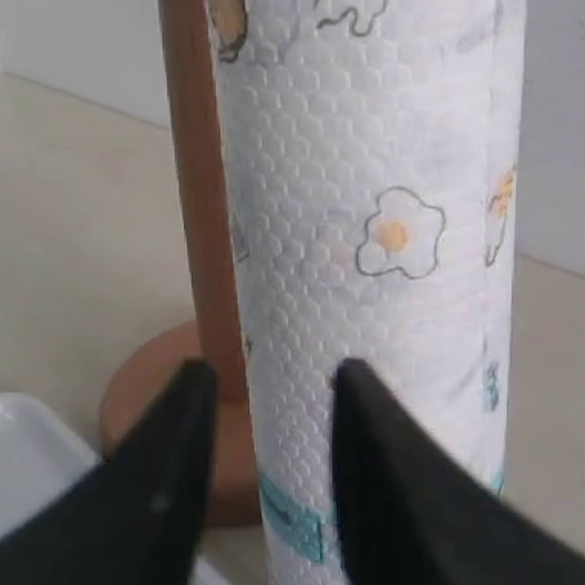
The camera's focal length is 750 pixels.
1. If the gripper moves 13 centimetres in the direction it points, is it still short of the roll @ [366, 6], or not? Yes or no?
no
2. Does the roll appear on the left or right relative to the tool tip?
right
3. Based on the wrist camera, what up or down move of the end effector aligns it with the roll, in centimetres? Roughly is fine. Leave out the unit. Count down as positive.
-6
